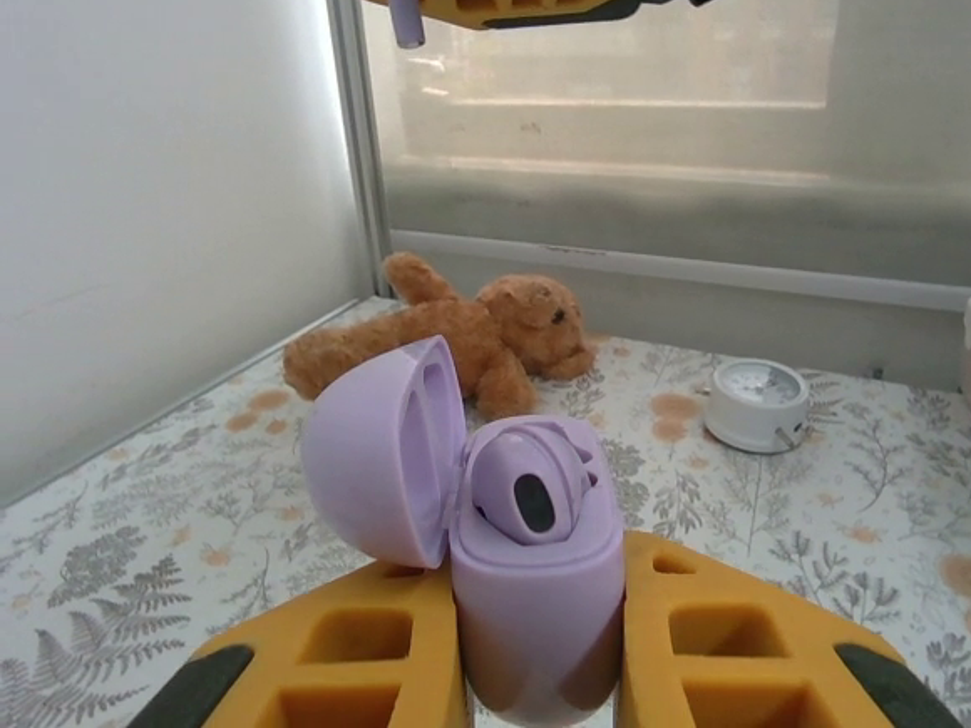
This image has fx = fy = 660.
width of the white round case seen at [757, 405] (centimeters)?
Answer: My estimate is 8.1 centimeters.
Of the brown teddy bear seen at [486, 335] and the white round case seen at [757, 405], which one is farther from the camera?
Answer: It's the brown teddy bear.
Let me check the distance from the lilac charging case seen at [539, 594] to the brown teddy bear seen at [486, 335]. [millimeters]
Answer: Best guess: 567 millimeters.
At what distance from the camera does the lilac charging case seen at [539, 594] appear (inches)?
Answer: 2.6 inches, roughly.
